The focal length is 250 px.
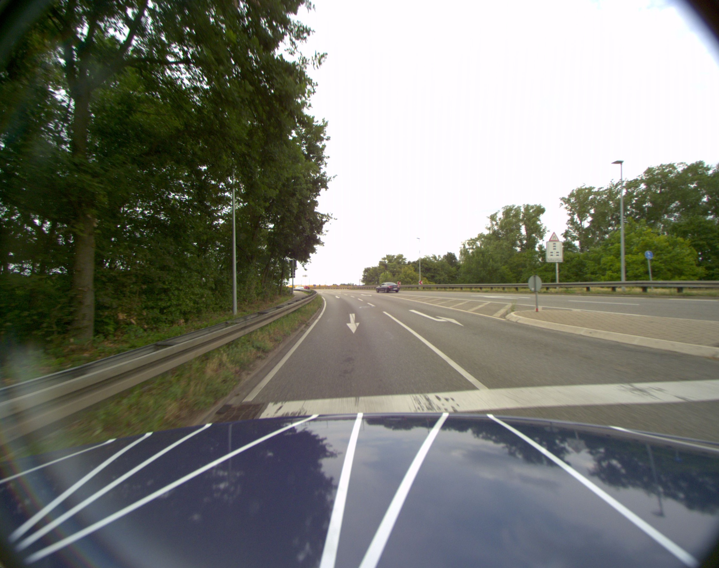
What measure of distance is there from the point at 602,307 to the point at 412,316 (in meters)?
8.53

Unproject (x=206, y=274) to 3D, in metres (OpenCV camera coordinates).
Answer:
(-6.29, -0.49, 10.28)

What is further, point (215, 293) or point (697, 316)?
point (215, 293)

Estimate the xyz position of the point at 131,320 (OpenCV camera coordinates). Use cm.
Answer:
(-625, 91, 687)

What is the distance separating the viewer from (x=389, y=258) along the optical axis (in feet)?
213

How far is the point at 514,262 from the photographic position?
6326 centimetres

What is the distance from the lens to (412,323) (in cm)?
932

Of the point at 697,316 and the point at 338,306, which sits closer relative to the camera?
the point at 697,316

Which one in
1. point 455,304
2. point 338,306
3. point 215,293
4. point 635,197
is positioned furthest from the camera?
point 635,197

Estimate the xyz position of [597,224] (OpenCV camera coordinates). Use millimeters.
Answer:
(57807, -15267, 61552)

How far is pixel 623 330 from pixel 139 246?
13.3 metres

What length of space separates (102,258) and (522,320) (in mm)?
11846

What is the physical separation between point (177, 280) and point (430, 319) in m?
9.39

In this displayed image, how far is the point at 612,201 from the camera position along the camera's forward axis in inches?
2566

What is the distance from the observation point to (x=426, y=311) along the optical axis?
41.5 feet

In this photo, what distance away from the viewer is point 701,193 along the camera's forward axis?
53.7 metres

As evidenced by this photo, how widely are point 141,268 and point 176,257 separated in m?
3.10

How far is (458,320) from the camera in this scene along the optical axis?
31.3ft

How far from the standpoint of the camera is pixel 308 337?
26.3ft

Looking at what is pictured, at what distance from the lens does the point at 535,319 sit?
27.3ft

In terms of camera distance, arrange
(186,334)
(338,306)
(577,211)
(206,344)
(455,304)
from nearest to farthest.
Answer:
(206,344)
(186,334)
(455,304)
(338,306)
(577,211)

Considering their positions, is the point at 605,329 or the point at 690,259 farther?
the point at 690,259

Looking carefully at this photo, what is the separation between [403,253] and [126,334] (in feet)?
206
